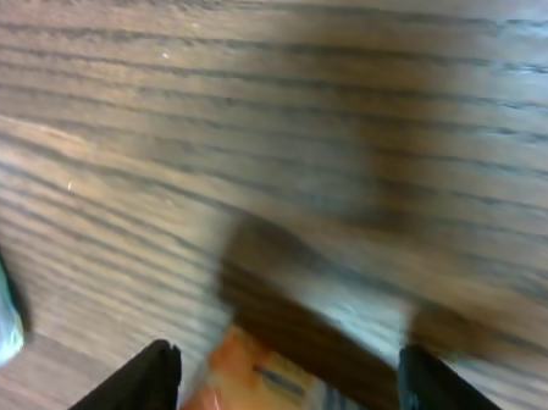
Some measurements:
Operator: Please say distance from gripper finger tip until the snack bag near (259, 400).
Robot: 12 mm.
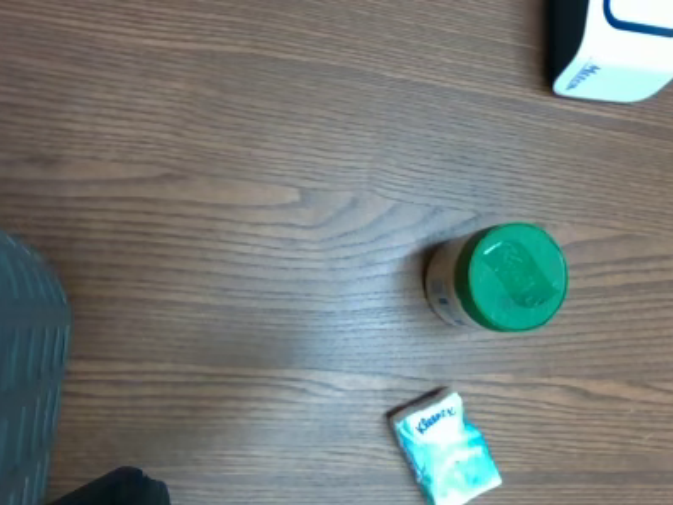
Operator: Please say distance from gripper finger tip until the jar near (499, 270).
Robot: 237 mm.
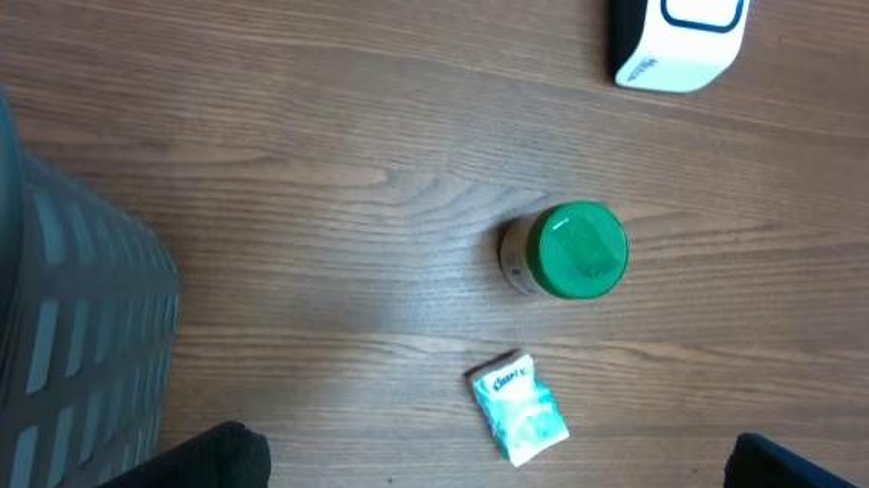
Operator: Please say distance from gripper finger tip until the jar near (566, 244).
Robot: 238 mm.
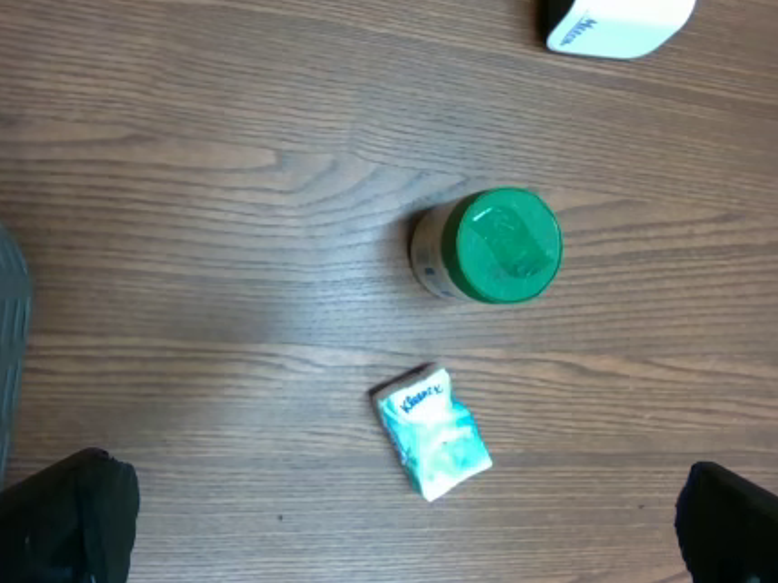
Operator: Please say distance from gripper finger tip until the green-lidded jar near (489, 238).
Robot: 237 mm.
